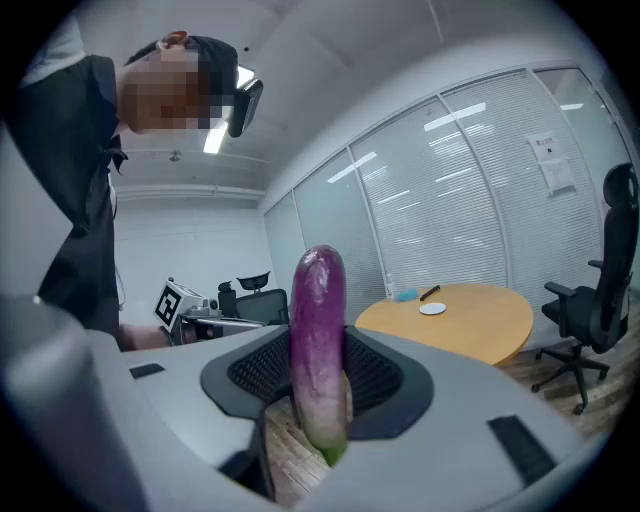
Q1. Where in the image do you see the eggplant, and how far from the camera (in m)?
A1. (320, 345), 0.09 m

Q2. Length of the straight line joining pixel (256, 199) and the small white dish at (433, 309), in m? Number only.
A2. 3.35

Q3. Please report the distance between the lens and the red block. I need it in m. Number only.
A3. Not found.

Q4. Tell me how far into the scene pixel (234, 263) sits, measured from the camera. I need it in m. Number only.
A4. 2.70

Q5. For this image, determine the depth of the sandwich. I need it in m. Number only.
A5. Not found.

